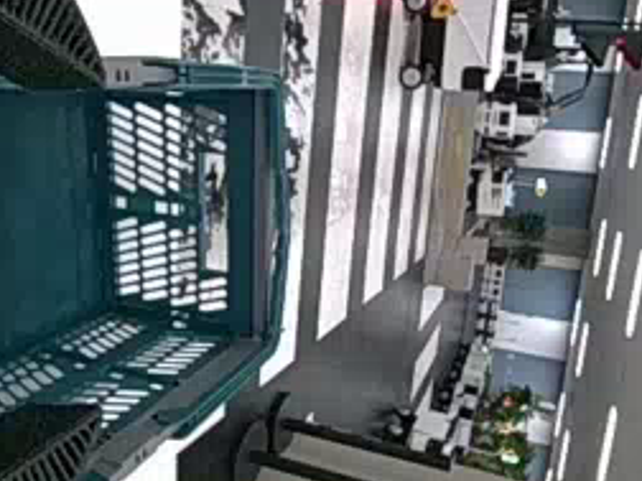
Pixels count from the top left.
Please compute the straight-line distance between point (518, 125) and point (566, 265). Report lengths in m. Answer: 5.83 meters.
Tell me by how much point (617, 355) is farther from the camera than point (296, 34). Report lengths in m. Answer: 5.74 meters.
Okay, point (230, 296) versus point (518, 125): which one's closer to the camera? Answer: Point (230, 296).
